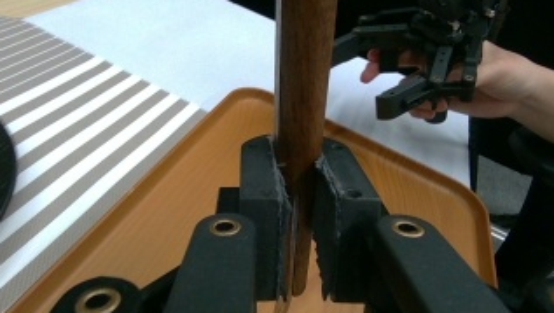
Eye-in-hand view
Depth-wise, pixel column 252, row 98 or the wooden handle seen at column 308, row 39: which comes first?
wooden handle seen at column 308, row 39
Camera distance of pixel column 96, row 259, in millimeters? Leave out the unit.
226
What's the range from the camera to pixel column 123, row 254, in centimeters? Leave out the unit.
23.3
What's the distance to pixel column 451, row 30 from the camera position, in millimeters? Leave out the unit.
315
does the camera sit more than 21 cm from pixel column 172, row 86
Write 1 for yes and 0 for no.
1
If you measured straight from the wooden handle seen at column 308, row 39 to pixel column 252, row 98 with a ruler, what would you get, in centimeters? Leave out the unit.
32.3
